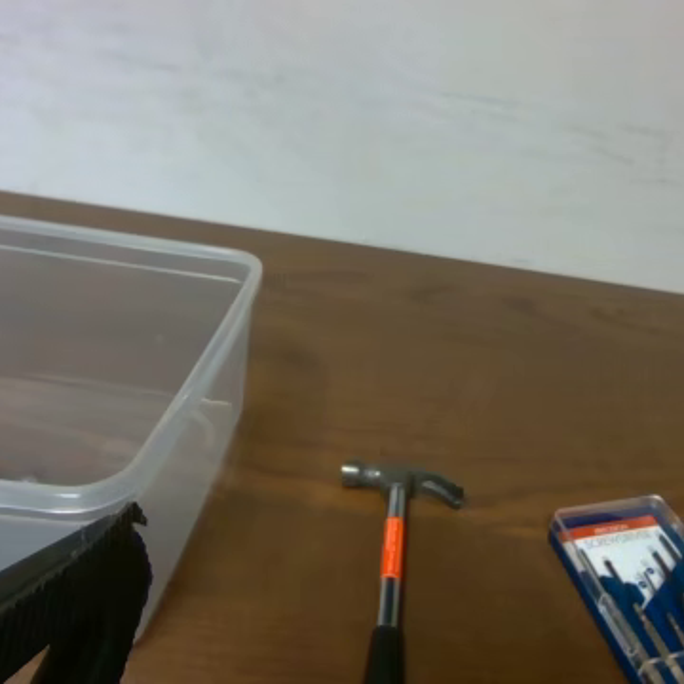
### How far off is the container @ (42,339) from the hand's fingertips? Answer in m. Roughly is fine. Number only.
0.34

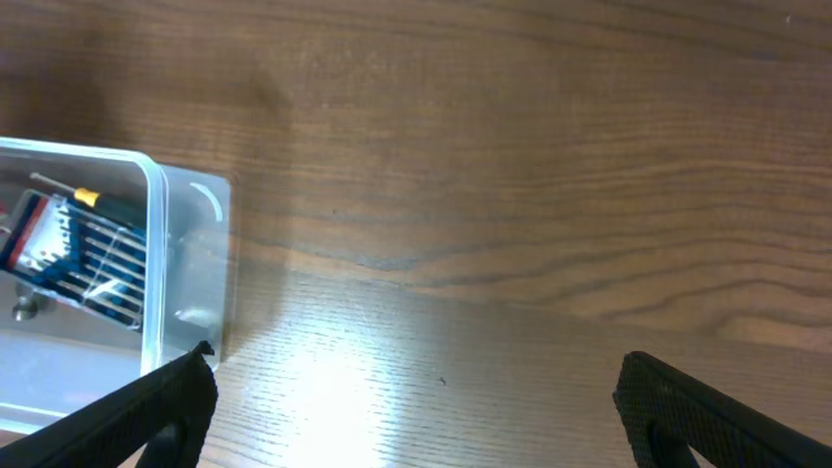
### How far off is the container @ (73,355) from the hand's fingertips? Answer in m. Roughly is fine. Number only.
0.42

